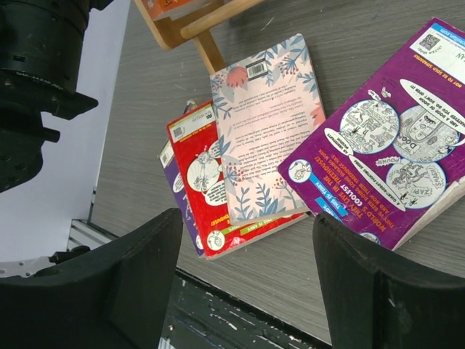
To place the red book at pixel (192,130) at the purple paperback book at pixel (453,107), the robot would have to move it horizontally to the right in the image.
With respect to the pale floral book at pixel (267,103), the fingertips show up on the left side of the frame.
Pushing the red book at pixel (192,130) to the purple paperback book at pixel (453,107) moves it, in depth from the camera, closer
